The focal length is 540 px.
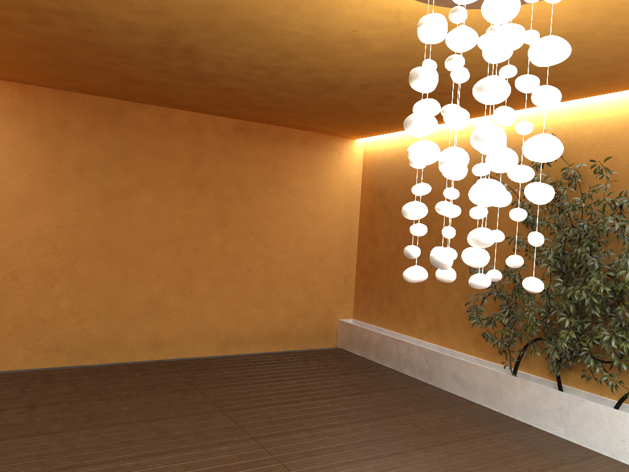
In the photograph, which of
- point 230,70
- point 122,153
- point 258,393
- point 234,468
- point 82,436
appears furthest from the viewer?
point 122,153

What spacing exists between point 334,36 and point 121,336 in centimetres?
432

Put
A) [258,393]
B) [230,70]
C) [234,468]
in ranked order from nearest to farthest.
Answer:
[234,468] → [230,70] → [258,393]

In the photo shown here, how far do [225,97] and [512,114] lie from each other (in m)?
3.74

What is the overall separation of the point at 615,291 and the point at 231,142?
180 inches

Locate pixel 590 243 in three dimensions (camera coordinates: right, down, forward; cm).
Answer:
(230, 6, 455)

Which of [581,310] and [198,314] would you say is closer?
[581,310]

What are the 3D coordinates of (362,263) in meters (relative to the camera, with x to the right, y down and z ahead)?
(0.68, 0.39, 7.82)

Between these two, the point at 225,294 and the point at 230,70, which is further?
the point at 225,294

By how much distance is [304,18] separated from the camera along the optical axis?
3.39 metres

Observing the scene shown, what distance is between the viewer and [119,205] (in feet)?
20.4

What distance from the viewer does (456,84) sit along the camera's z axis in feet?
15.3

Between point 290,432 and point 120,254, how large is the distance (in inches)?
120

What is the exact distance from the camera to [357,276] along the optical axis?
790cm

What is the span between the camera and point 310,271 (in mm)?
7545

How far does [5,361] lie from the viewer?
18.7ft

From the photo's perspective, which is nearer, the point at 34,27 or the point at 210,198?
the point at 34,27

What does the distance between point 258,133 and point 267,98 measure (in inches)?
56.1

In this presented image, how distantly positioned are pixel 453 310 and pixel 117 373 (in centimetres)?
377

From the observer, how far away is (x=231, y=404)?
5076 millimetres

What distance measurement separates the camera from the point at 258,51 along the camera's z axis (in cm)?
410

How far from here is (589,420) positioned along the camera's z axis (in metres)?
4.54

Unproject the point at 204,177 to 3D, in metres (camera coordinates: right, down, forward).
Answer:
(-1.36, -0.72, 6.70)
